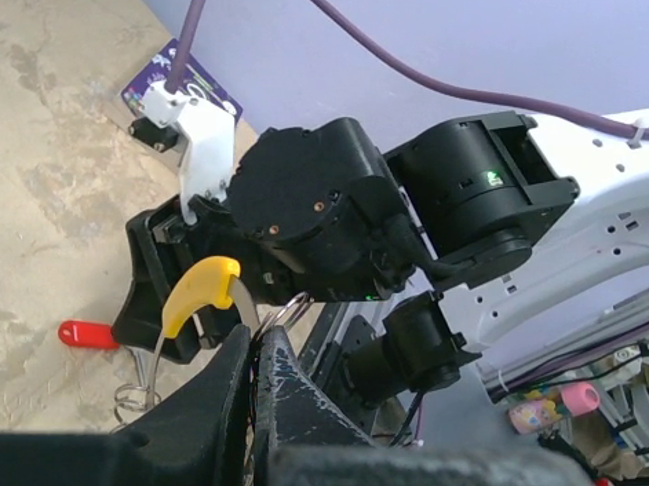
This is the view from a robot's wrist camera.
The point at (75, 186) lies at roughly 453 mm from the camera.
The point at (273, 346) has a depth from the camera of 120 mm.
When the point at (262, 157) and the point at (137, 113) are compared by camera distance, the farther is the point at (137, 113).
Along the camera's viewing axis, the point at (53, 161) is 448 mm out.
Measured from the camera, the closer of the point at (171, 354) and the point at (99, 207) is the point at (171, 354).
